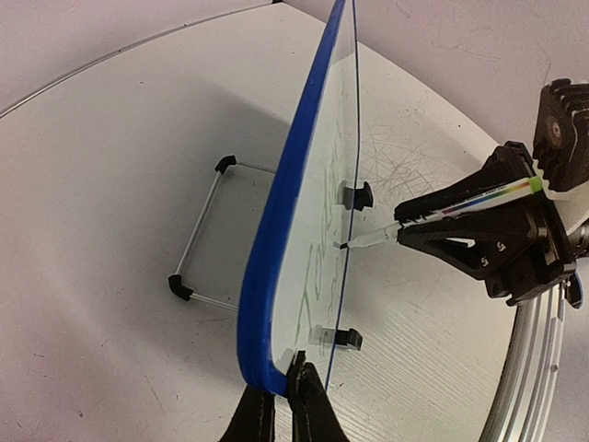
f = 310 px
Q: How long is a straight line from the fingertips to the marker at (x=522, y=188)?
A: Around 0.157 metres to the marker at (x=522, y=188).
